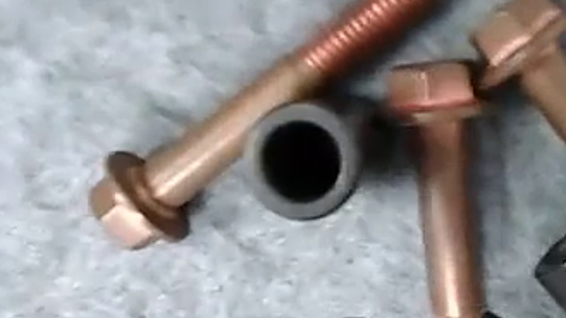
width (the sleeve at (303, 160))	0.019 m
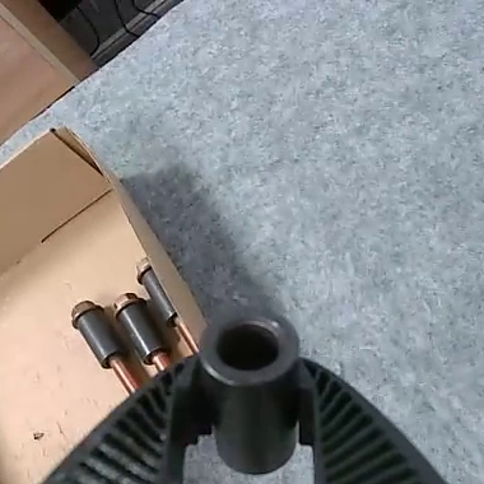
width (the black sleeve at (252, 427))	0.020 m
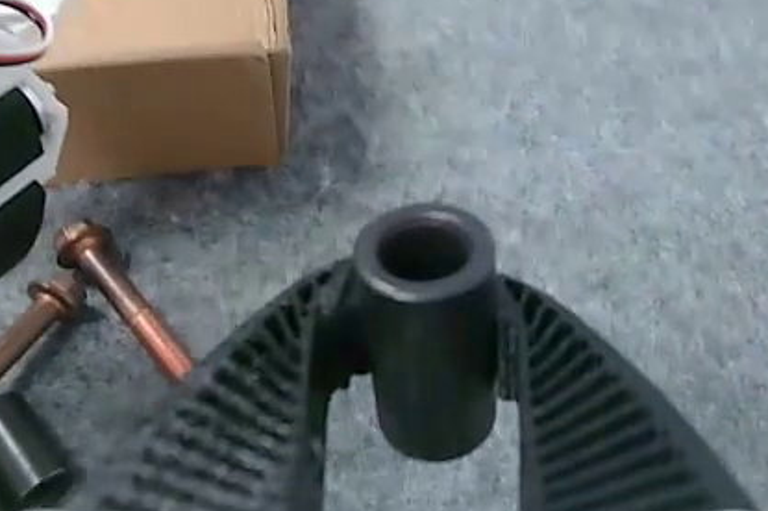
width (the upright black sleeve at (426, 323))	0.019 m
